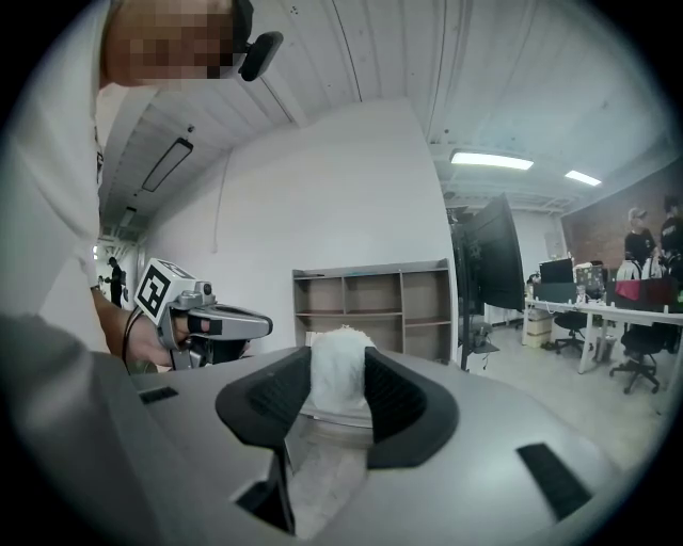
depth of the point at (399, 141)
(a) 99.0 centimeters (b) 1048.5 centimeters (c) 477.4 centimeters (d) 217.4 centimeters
a
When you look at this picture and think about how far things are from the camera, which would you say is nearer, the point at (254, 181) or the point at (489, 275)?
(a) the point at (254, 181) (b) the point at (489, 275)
b
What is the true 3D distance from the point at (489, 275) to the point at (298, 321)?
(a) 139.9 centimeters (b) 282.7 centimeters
a
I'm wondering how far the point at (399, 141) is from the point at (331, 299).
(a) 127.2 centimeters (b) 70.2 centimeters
a
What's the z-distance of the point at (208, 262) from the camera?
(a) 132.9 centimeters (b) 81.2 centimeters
a
